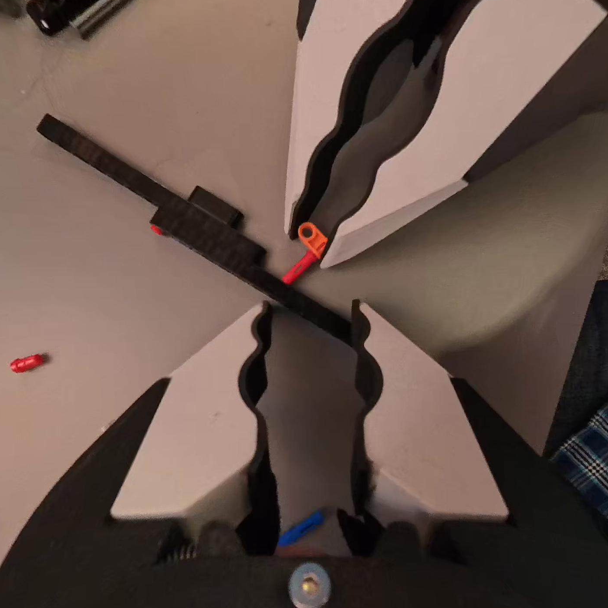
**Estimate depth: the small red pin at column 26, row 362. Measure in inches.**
Somewhere near 5.6 inches.

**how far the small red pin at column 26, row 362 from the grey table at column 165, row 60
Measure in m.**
Just about 0.139 metres.

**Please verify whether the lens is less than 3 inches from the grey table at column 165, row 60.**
no

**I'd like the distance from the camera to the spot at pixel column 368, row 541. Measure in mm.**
145 millimetres or so.

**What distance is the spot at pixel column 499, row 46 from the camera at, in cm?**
Maybe 9.1 centimetres.

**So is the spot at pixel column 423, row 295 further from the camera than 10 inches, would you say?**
no

